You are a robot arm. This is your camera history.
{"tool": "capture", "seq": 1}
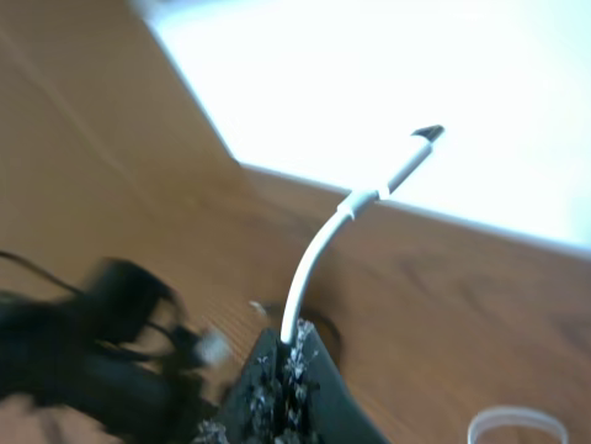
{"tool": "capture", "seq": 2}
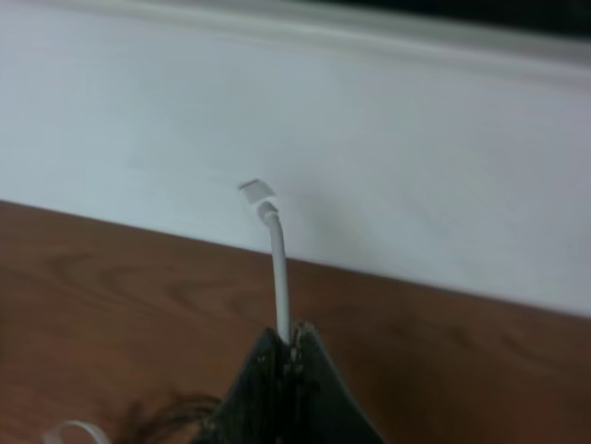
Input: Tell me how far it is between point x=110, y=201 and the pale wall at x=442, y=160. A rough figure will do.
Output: 50 cm
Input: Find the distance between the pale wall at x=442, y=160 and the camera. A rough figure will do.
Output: 49 cm
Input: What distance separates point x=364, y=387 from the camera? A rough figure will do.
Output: 53 cm
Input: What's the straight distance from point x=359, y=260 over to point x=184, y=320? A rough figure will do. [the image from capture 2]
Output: 28 cm
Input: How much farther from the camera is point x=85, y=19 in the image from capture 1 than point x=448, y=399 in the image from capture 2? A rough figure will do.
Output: 11 cm
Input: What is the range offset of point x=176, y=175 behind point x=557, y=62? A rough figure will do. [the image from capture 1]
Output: 49 cm
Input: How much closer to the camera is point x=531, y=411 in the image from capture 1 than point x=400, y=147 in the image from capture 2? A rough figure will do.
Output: 9 cm
